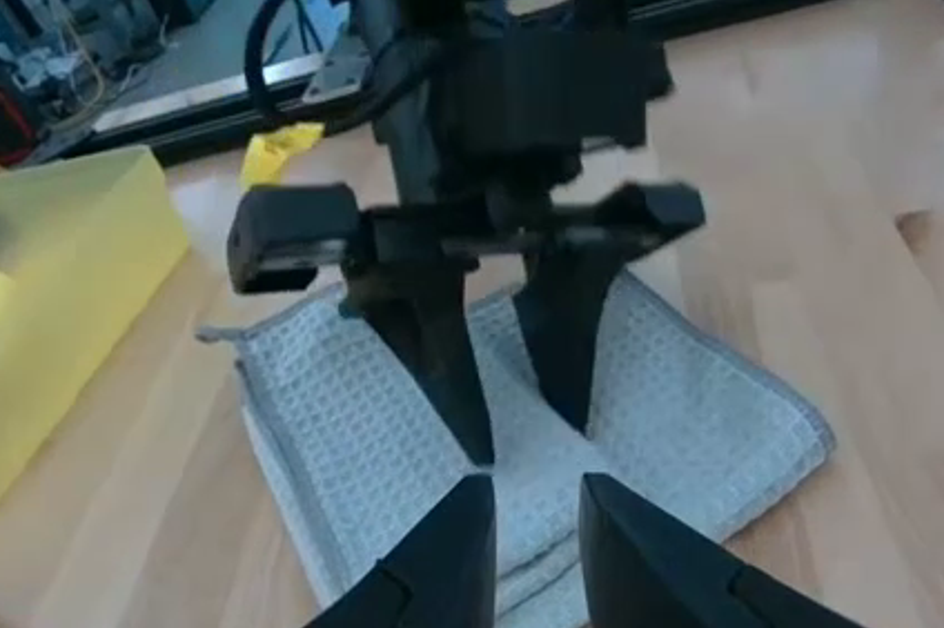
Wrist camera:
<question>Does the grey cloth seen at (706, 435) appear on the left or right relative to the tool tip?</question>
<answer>To grasp the grey cloth seen at (706, 435), the jaws have to slide right.</answer>
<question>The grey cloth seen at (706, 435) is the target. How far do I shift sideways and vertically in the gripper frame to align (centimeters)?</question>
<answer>Aligning the claw with the grey cloth seen at (706, 435) in the tool frame takes 7.6cm right and 5.3cm down.</answer>
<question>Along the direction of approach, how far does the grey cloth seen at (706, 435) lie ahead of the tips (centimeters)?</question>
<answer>Depth-wise, along the approach, the grey cloth seen at (706, 435) lies in front of the fingers by 14.7cm.</answer>
